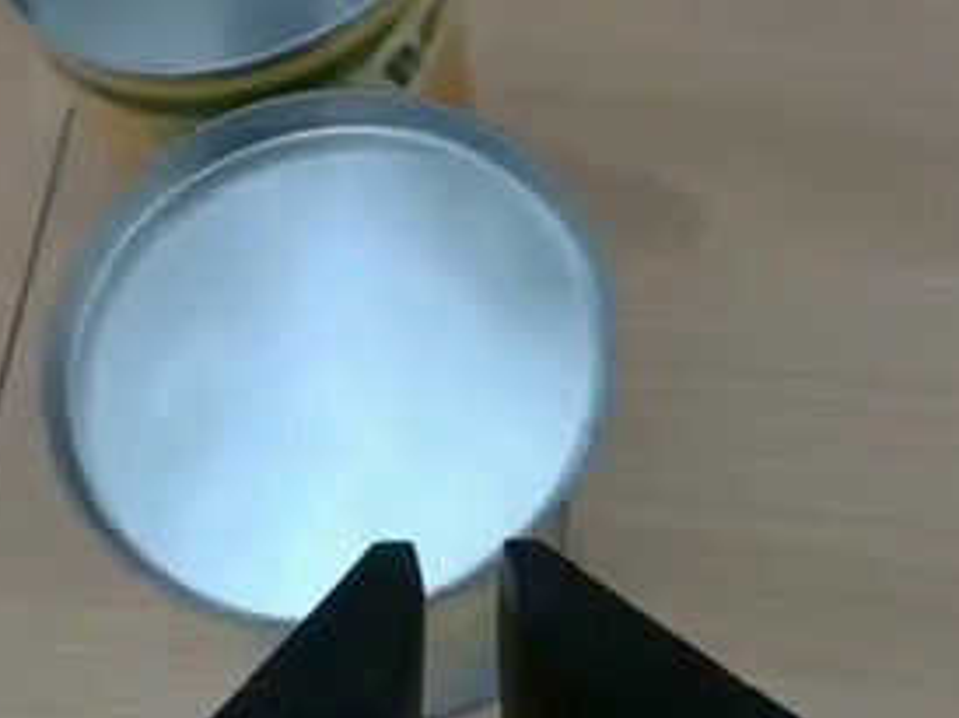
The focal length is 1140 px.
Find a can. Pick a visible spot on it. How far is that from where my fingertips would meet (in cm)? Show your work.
Where the fingertips would meet: pixel (451, 585), depth ≈ 11.0 cm
Can: pixel (323, 376), depth ≈ 12.8 cm
Forward = object depth - fingertip depth = 12.8 - 11.0 = 1.8 cm
Right of the fingertips ≈ -1.3 cm
Down from the fingertips ≈ -2.0 cm
Straight-line distance = √(forward² + right² + down²) = √(1.8² + (-1.3)² + (-2.0)²) = 3.0 cm
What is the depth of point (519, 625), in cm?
9.1
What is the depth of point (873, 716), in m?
0.197
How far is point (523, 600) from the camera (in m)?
0.092
